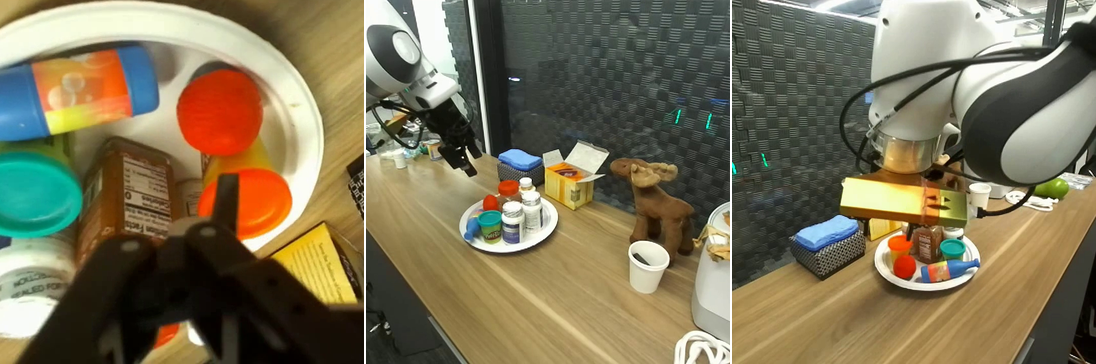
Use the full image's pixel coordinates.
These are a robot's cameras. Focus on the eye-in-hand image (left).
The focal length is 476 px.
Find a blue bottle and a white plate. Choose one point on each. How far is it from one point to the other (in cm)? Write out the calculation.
Blue bottle: pixel (27, 100), depth ≈ 20.3 cm
White plate: pixel (118, 19), depth ≈ 20.6 cm
Difference across the image ≈ 5.2 cm
Depth difference = 20.6 − 20.3 = 0.3 cm
Straight-line distance = √(difference across the image² + depth difference²) = √(5.2² + 0.3²) = 5.2 cm
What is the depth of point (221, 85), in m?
0.233
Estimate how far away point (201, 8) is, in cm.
23.5
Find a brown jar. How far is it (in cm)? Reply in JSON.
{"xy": [129, 197], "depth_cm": 24.2}
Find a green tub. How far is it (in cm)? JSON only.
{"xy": [23, 193], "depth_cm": 21.7}
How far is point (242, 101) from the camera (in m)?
0.234
